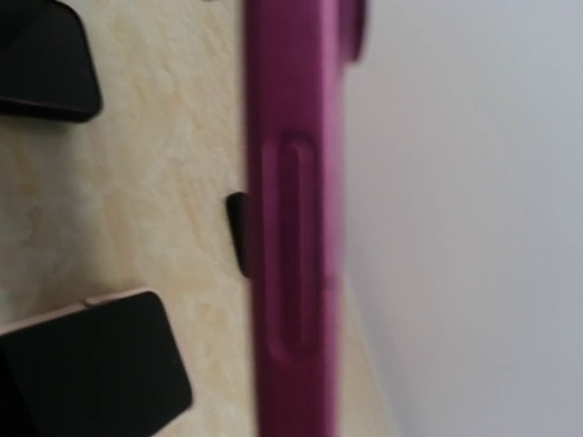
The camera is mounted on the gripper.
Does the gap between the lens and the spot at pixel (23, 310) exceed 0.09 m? yep
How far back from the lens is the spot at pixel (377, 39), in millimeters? 615 mm
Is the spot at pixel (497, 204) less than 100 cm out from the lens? yep
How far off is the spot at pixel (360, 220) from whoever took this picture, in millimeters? 660 mm
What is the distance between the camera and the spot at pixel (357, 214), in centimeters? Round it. 66 cm
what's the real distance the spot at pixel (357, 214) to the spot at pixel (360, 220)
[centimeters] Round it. 1 cm
